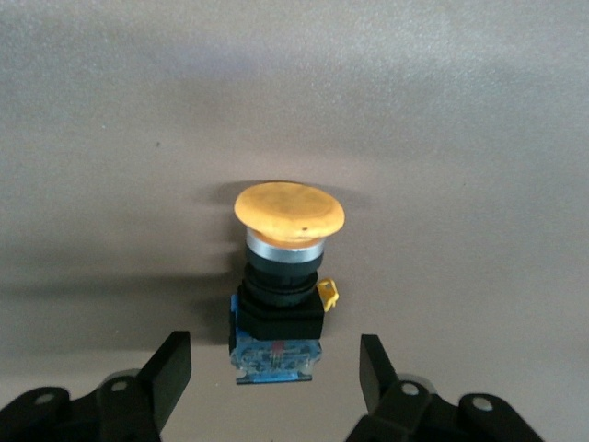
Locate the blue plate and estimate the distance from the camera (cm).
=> I can't tell, because I don't see any blue plate.
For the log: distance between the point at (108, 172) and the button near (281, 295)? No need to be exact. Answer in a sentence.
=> I'd say 8 cm.
